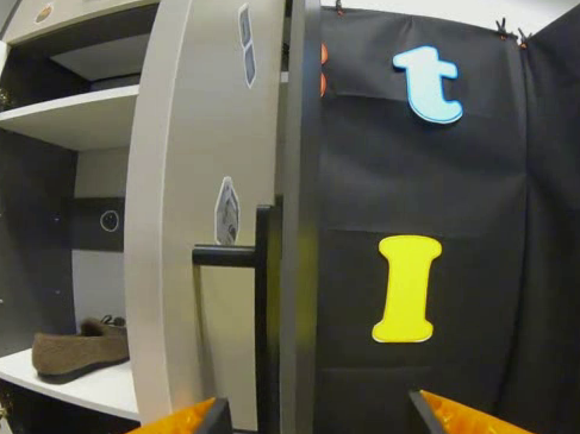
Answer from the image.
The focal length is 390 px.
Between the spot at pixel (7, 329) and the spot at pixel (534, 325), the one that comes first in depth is the spot at pixel (7, 329).
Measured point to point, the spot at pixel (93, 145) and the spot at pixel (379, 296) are 30.7 inches apart.
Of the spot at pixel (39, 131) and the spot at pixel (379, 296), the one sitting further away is the spot at pixel (379, 296).
